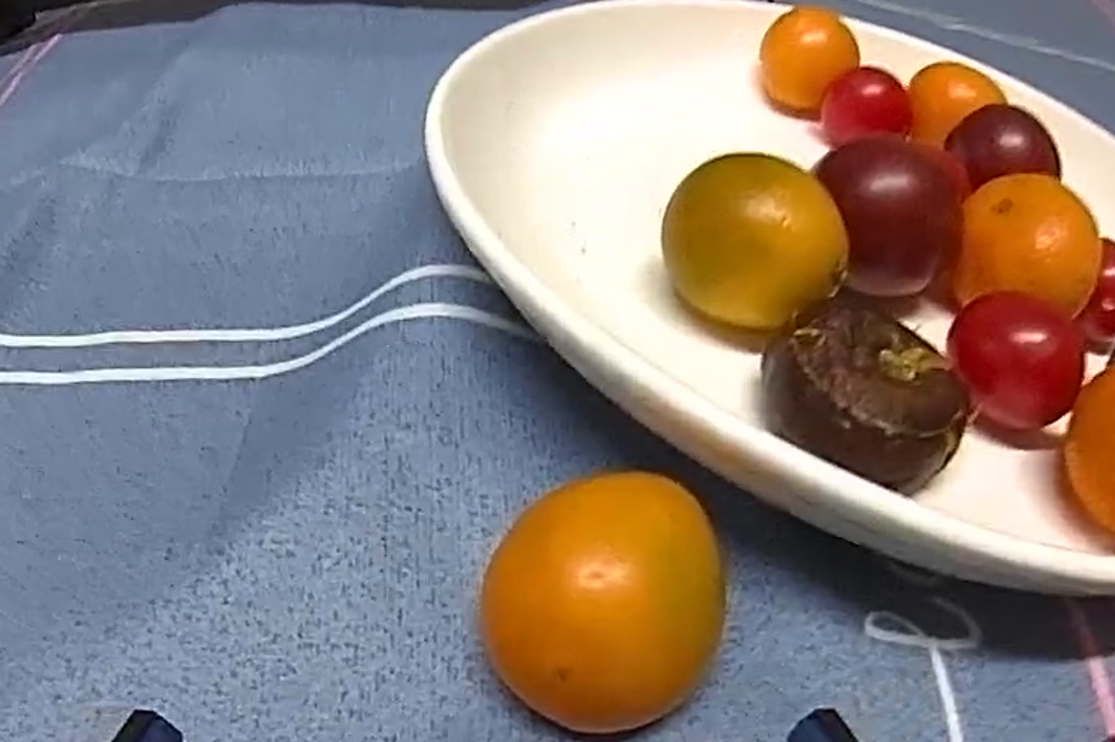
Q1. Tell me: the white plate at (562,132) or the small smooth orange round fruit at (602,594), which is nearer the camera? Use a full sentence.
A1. Between the small smooth orange round fruit at (602,594) and the white plate at (562,132), the nearer to the camera turns out to be the small smooth orange round fruit.

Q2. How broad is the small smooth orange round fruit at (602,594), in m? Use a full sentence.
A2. A grasp on the small smooth orange round fruit at (602,594) requires a jaw opening of about 0.036 meters.

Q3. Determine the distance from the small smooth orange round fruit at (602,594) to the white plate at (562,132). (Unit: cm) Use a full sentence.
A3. The distance of the small smooth orange round fruit at (602,594) from the white plate at (562,132) is about 16.3 centimeters.

